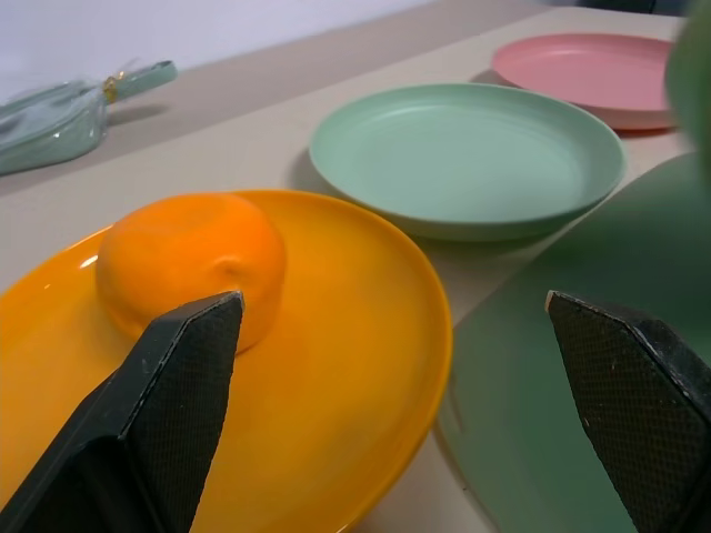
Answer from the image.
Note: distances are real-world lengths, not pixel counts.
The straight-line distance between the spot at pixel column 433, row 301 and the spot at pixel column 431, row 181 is 123 millimetres.
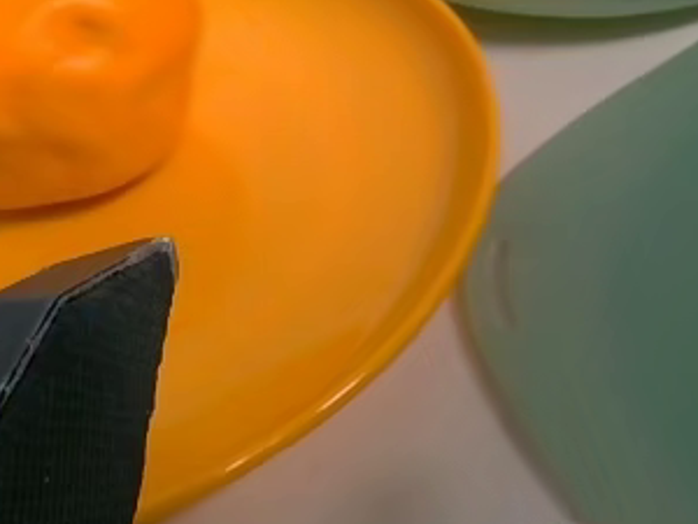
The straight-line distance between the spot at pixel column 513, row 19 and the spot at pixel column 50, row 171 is 133 millimetres.
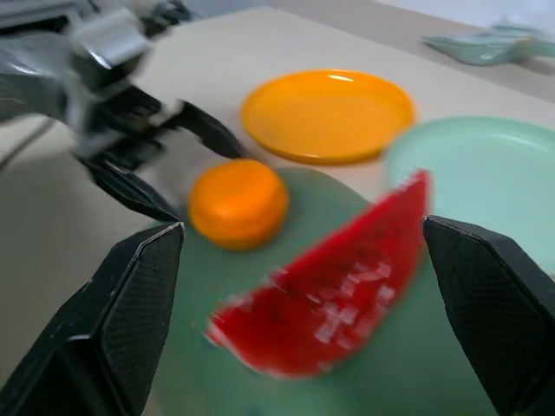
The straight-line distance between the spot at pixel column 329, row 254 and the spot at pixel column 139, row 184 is 144 millimetres.
